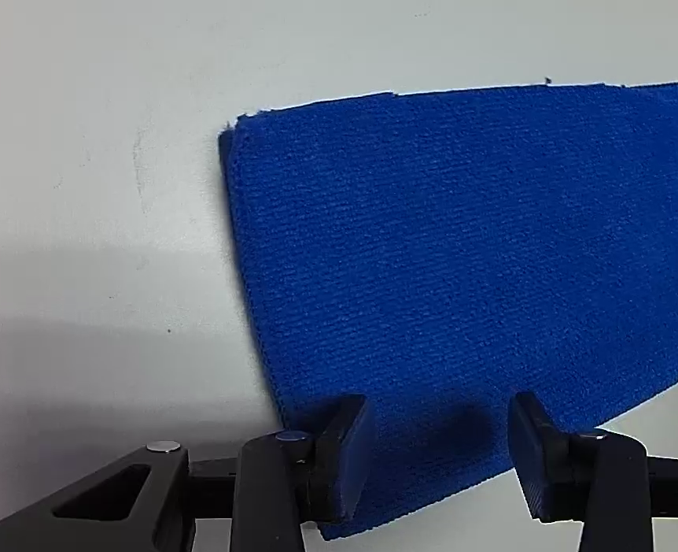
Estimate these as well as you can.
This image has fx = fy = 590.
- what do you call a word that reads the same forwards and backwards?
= a palindrome
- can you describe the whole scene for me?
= a bright blue textured cloth is spread on a smooth white surface and runs off the right side of the view. two black gripper fingers come in from the bottom, one on each side, with a gap between them. there are soft grey shadows on the surface to the left and a few tiny specks here and there.
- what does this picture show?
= a folded blue cloth lies on a white surface, with the black fingers of a gripper reaching in over its lower part.
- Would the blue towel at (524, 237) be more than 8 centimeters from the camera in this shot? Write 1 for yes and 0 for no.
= 1
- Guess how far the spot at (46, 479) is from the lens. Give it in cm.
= 14.4
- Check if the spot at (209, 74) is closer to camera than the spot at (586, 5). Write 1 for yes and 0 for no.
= 1
